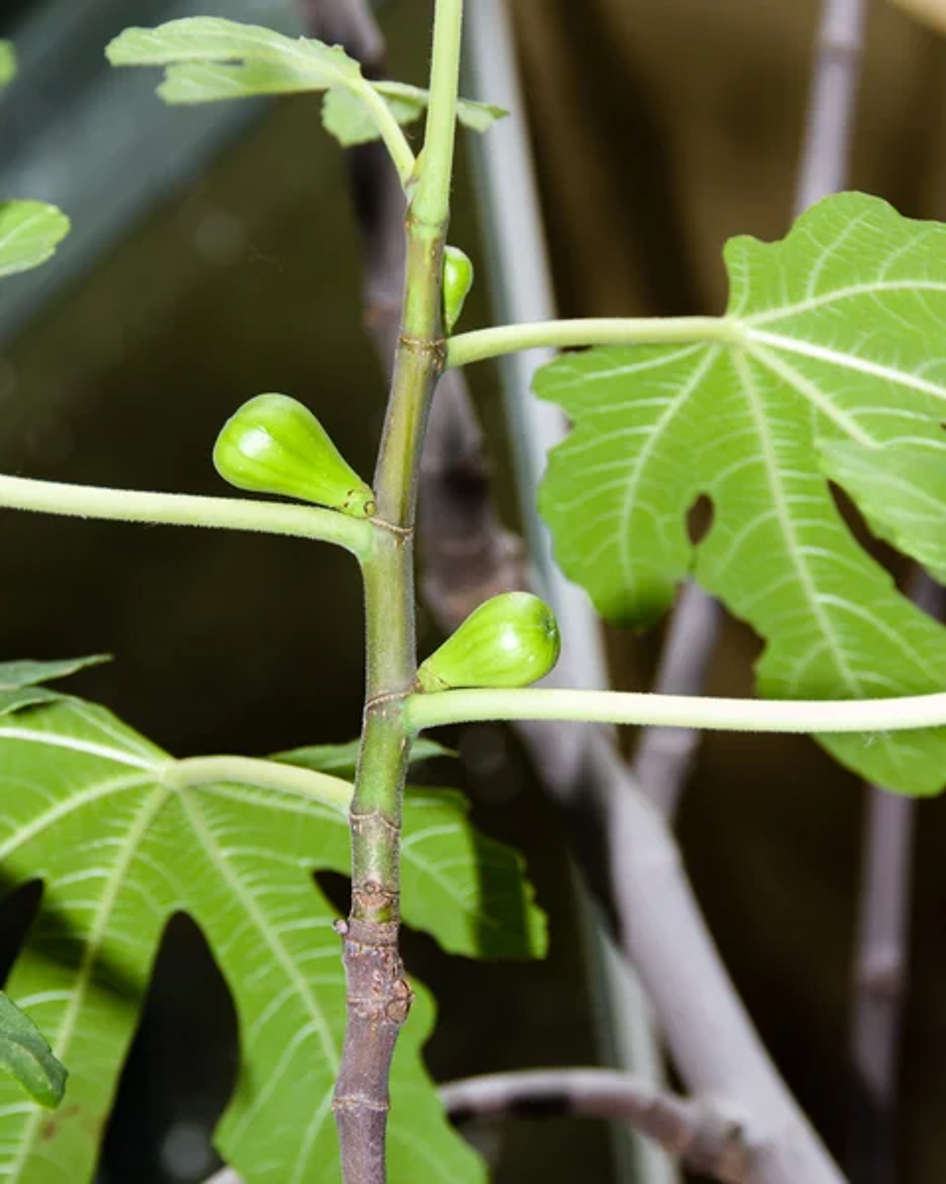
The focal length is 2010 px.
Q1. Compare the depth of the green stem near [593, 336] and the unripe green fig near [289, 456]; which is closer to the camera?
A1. The unripe green fig.

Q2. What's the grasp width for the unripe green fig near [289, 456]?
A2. 1.6 centimetres.

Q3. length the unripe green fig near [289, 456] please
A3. 2.9 centimetres.

